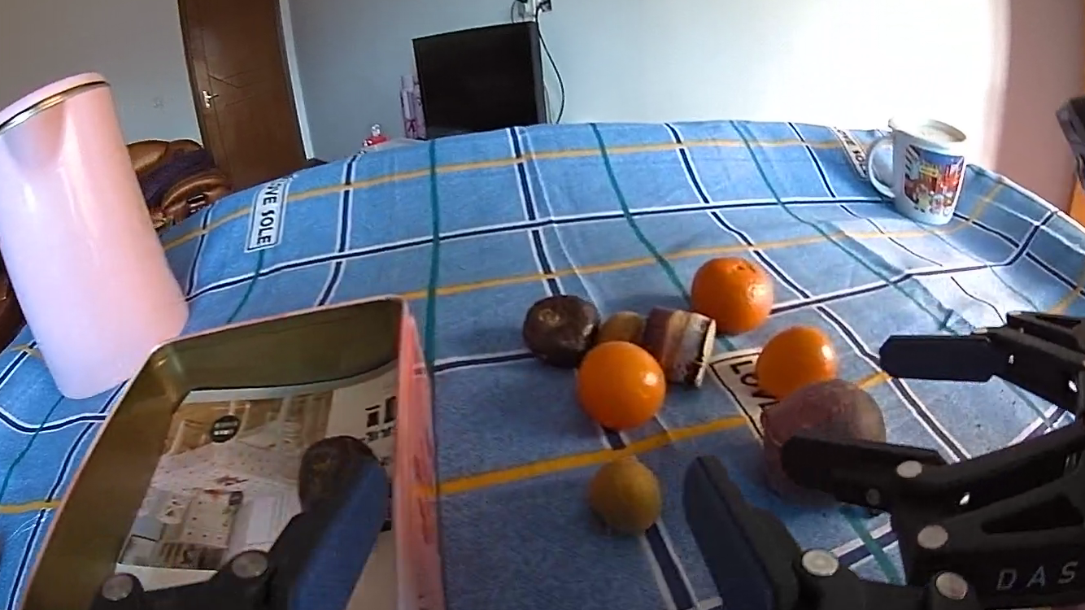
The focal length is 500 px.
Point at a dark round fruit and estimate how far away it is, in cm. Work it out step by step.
Location: (558, 330)
Endpoints: (548, 363), (571, 295)
Apparent span = sqrt((571 - 548)**2 + (363 - 295)**2) = 72 px
Actual span ~ 3.7 cm
Depth = focal length * actual span / apparent span = 500 * 3.7 / 72 = 25.7 cm
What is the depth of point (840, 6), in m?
0.846
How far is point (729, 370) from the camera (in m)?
0.234
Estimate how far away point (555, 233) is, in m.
0.380
